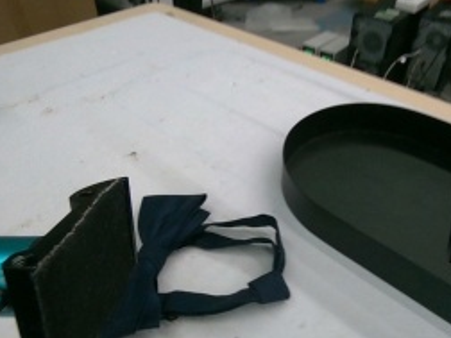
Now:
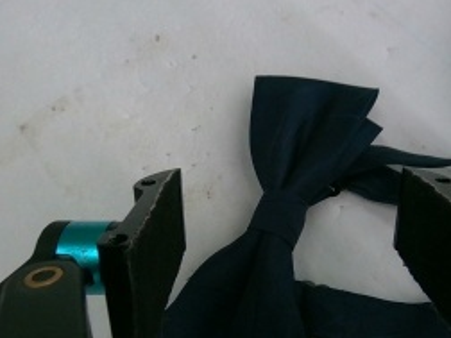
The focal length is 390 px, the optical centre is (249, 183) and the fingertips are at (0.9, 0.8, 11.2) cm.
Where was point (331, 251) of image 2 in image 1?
[184, 276]
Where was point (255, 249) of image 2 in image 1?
[137, 271]
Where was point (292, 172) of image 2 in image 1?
[159, 234]
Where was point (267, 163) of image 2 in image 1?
[145, 230]
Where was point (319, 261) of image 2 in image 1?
[176, 282]
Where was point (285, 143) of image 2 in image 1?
[156, 222]
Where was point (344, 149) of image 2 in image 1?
[188, 221]
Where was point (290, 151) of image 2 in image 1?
[159, 226]
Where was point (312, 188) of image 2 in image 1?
[169, 239]
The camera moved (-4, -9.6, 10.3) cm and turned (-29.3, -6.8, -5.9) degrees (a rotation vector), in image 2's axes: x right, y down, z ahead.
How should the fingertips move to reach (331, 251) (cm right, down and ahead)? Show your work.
In image 1: (184, 276)
Lens distortion: small
With the camera's turn undone = (184, 276) rotated by (29.3, 6.8, 5.9) degrees = (233, 67)
Shift in y = 67 - 251 = -184 px
Pixels from centre = 67 - 183 = -116 px
Depth = (focal length * move down - pixels from centre * move ahead) / shift = (390 * (-9.6) - (-116) * 10.3) / (-184) = (-3744 - (-1194.8)) / (-184) = -2549.2 / (-184) = 13.9 cm
Right of the camera = (x - centre x) * depth / focal length = (331 - 249) * 13.9 / 390 = 2.9 cm
Down from the camera = (y - centre y) * depth / focal length = (251 - 183) * 13.9 / 390 = 2.4 cm
Offset = (right, down, depth) - fingertips = (2.9, 2.4, 13.9) - (0.9, 0.8, 11.2) = (2.0, 1.6, 2.7) cm
Would closing now pinch that exact spot? no
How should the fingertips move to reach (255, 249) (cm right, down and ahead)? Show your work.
In image 1: (137, 271)
Lens distortion: small
With the camera's turn undone = (137, 271) rotated by (29.3, 6.8, 5.9) degrees = (187, 58)
Shift in y = 58 - 249 = -191 px
Pixels from centre = 58 - 183 = -125 px
Depth = (focal length * move down - pixels from centre * move ahead) / shift = (390 * (-9.6) - (-125) * 10.3) / (-191) = (-3744 - (-1287.5)) / (-191) = -2456.5 / (-191) = 12.9 cm
Right of the camera = (x - centre x) * depth / focal length = (255 - 249) * 12.9 / 390 = 0.2 cm
Down from the camera = (y - centre y) * depth / focal length = (249 - 183) * 12.9 / 390 = 2.2 cm
Offset = (right, down, depth) - fingertips = (0.2, 2.2, 12.9) - (0.9, 0.8, 11.2) = (-0.7, 1.4, 1.7) cm
Would closing now pinch that exact spot? maybe
